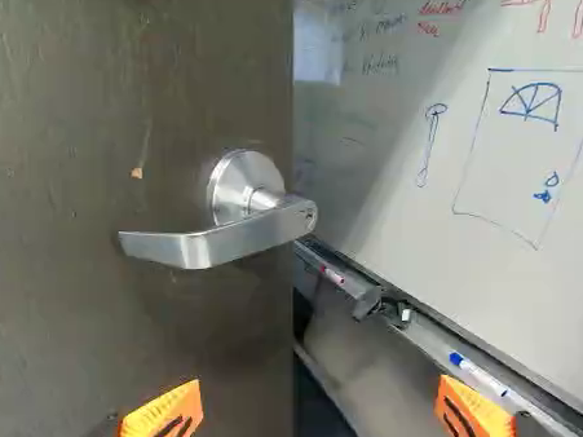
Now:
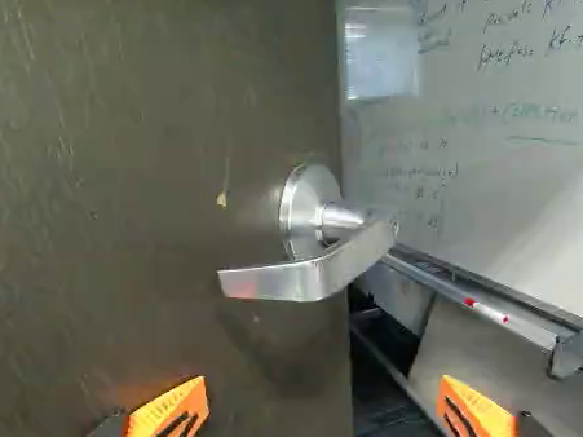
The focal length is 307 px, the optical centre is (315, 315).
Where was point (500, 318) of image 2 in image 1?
[339, 280]
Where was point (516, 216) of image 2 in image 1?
[350, 201]
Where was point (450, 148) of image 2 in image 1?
[313, 141]
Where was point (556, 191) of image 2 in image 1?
[369, 184]
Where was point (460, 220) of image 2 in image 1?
[322, 202]
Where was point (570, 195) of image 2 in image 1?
[375, 187]
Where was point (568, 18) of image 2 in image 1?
[372, 50]
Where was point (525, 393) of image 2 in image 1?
[371, 345]
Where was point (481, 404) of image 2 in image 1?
on the gripper
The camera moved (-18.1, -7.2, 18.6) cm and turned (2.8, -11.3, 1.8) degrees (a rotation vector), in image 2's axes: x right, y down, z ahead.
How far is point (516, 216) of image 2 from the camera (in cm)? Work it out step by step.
Same point in image 1: (350, 201)
Lens distortion: small
Corrected for the turn = (350, 201) rotated by (-2.8, 11.3, -1.8) degrees = (409, 211)
Shift in x = 409 − 516 = -107 px
Pixels from centre = 409 − 315 = 94 px
Depth = (focal length × move right − pixels from centre × move ahead) ÷ shift = (307 × (-18.1) − 94 × 18.6) ÷ (-107) = (-5556.7 − 1748.4) ÷ (-107) = -7305.1 ÷ (-107) = 68.3 cm
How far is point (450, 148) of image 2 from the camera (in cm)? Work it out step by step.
Same point in image 1: (313, 141)
Lens distortion: small
Corrected for the turn = (313, 141) rotated by (-2.8, 11.3, -1.8) degrees = (368, 157)
Shift in x = 368 − 450 = -82 px
Pixels from centre = 368 − 315 = 53 px
Depth = (focal length × move right − pixels from centre × move ahead) ÷ shift = (307 × (-18.1) − 53 × 18.6) ÷ (-82) = (-5556.7 − 985.8) ÷ (-82) = -6542.5 ÷ (-82) = 79.8 cm
